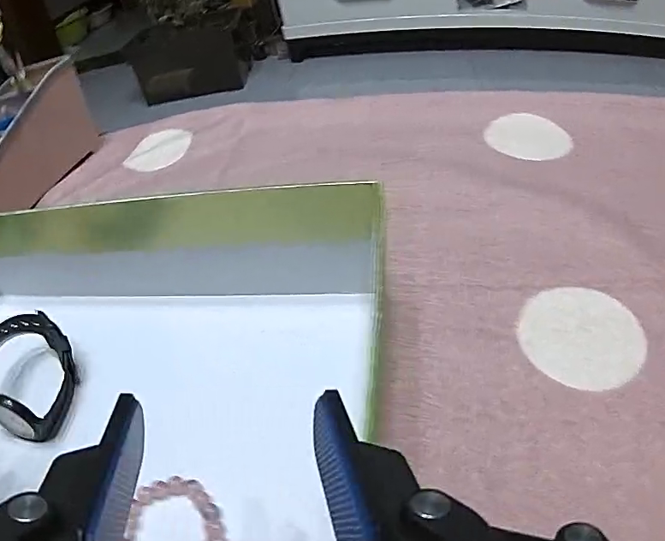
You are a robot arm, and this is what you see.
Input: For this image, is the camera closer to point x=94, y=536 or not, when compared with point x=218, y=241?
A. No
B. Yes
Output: B
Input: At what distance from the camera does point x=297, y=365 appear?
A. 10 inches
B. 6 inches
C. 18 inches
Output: A
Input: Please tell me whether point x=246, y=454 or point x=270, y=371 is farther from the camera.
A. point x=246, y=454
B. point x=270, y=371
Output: B
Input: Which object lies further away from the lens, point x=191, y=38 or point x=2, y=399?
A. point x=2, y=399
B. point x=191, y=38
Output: B
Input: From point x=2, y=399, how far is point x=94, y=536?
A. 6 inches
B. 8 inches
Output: B
